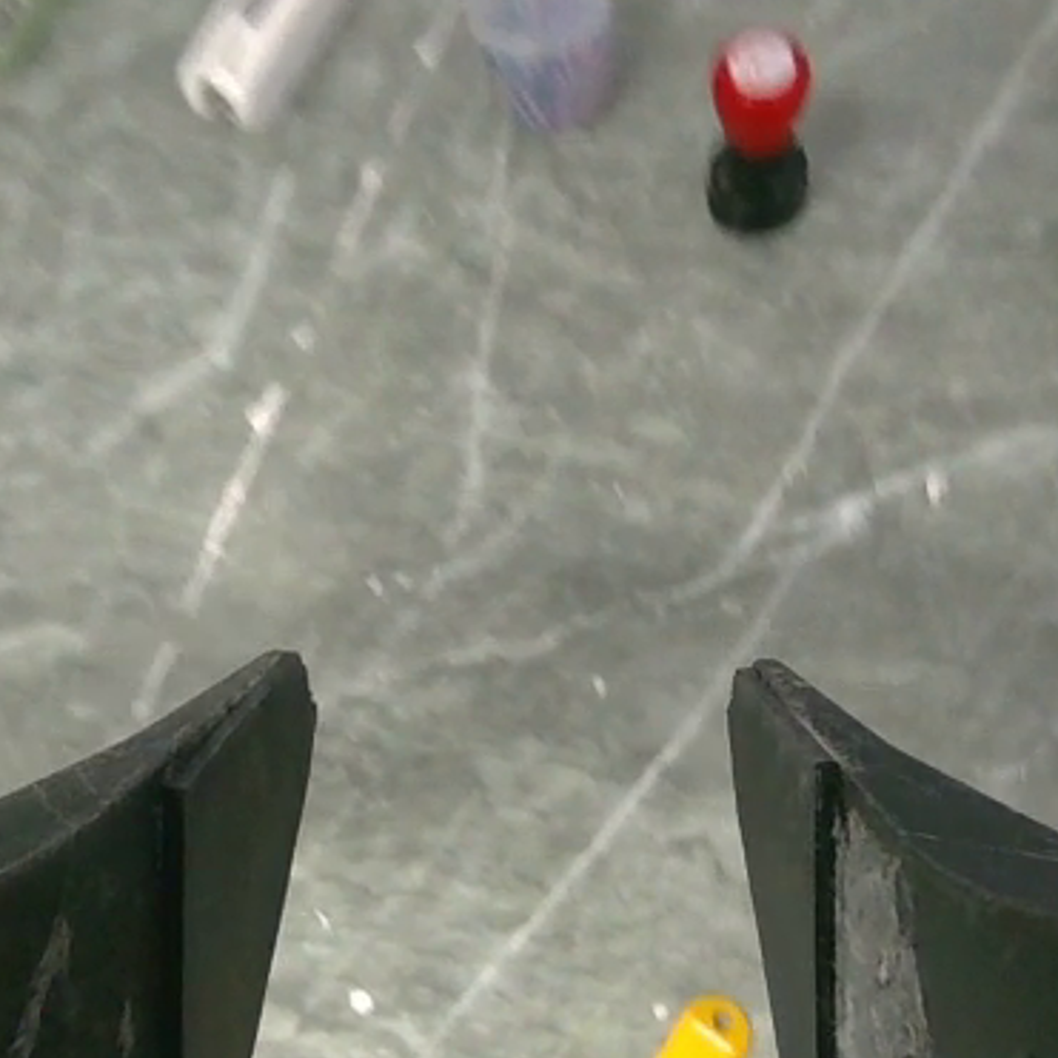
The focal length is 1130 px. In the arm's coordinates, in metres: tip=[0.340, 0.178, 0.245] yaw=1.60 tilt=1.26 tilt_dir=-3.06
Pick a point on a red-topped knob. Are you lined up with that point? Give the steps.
Red-topped knob: at (759, 72)
Where the gripper would land if lowered straight down: (663, 860)
Gap right in the image ≈ 0.046 m
Gap up in the image ≈ 0.260 m
Image right, in the arm's axes = (cos(yaw), sin(yaw)) = (cos(1.60), sin(1.60)) = (-0.029, 1.000)
Image up, in the arm's axes = (-sin(yaw), cos(yaw)) = (-1.000, -0.029)
Move = gap right · image right + gap up · image up = 0.046 · (-0.029, 1.000) + 0.260 · (-1.000, -0.029) = (-0.261, 0.038) m
New position = tip + move = (0.340, 0.178) + (-0.261, 0.038) = (0.079, 0.216) m
Length of the move = √((-0.261)² + 0.038²) = 0.264 m
Lined up (within 0.02 m)? 0.264 ≥ 0.02, so no
